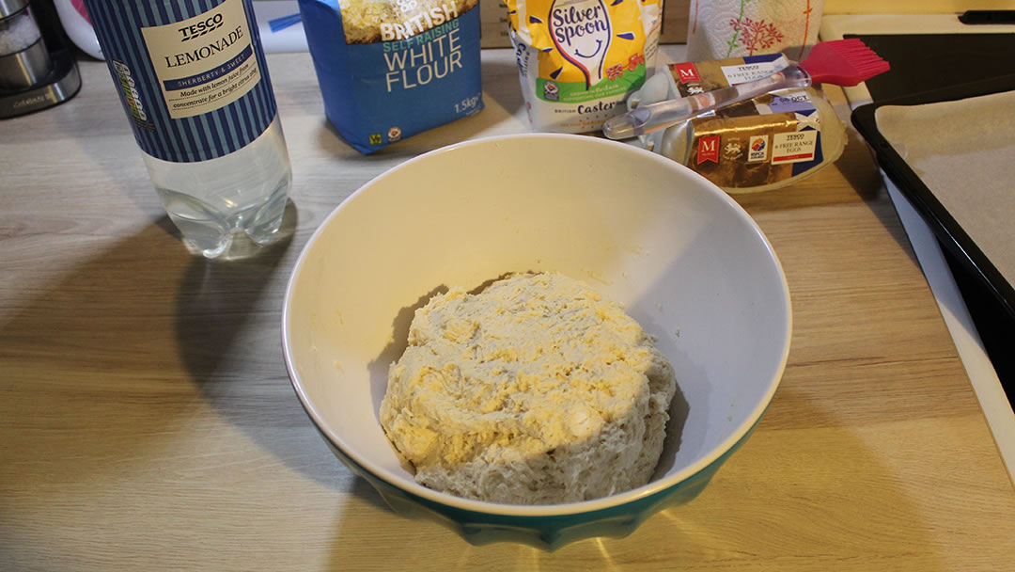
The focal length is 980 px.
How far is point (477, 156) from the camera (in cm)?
60.9
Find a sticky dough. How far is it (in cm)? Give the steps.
Position in the image: (529, 394)
Opposite edges: (387, 390), (671, 398)
Apparent span = √((671 − 387)² + (398 − 390)²) = 284 px
Actual span ≈ 15.6 cm
Depth = focal length × actual span ÷ apparent span = 980 × 15.6 ÷ 284 = 53.8 cm
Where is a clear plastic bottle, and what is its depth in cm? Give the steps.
Position in the image: (226, 193)
Opposite edges: (165, 212), (291, 172)
Apparent span = √((291 − 165)² + (212 − 172)²) = 132 px
Actual span ≈ 9.4 cm
Depth = focal length × actual span ÷ apparent span = 980 × 9.4 ÷ 132 = 69.8 cm
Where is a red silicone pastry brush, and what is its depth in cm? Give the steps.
Position in the image: (796, 74)
Opposite edges: (603, 131), (875, 54)
Apparent span = √((875 − 603)² + (131 − 54)²) = 283 px
Actual span ≈ 20.9 cm
Depth = focal length × actual span ÷ apparent span = 980 × 20.9 ÷ 283 = 72.4 cm
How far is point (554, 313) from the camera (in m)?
0.586
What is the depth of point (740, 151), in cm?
69.6
